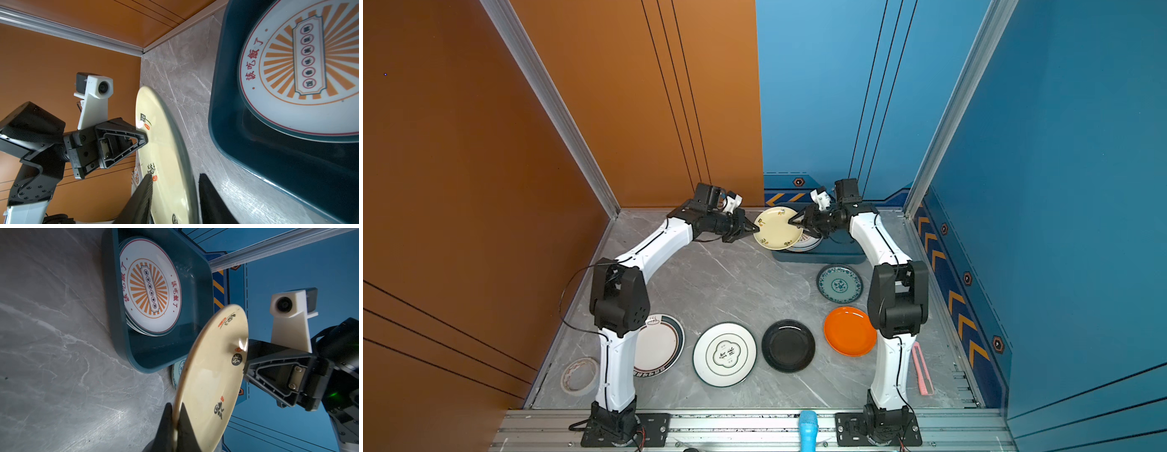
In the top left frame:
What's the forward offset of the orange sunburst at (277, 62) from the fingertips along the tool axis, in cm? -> approximately 12 centimeters
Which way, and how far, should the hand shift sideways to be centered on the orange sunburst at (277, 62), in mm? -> right 148 millimeters
